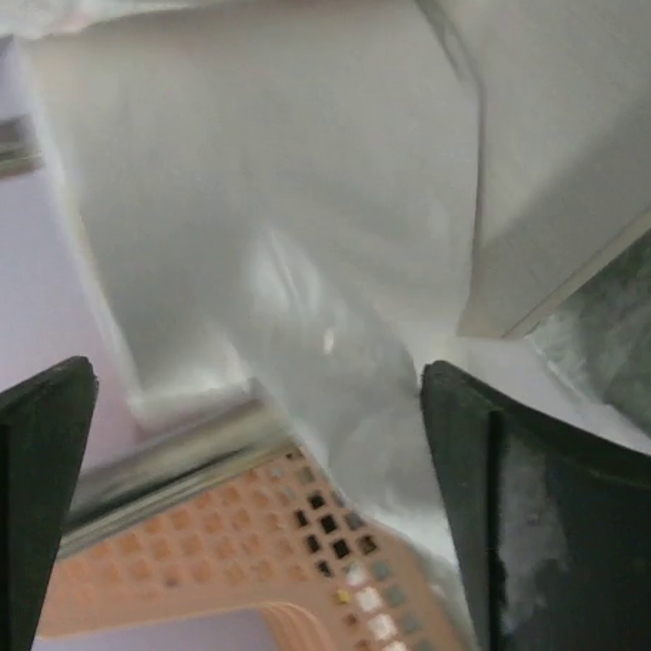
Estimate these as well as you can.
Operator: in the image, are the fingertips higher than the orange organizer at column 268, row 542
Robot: Yes.
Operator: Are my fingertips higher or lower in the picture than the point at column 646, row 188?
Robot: In the picture, the fingertips appear lower than the point at column 646, row 188.
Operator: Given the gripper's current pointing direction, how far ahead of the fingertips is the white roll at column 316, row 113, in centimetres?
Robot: The forward offset of the white roll at column 316, row 113 from the gripper's fingertips along the gripper's axis is 5.2 centimetres.
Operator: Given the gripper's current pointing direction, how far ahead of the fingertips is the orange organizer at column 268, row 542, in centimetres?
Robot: The forward offset of the orange organizer at column 268, row 542 from the gripper's fingertips along the gripper's axis is 5.2 centimetres.
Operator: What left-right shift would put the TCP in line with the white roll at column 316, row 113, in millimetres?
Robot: Lining my fingers up with the white roll at column 316, row 113 takes a sideways move of 12 millimetres right.
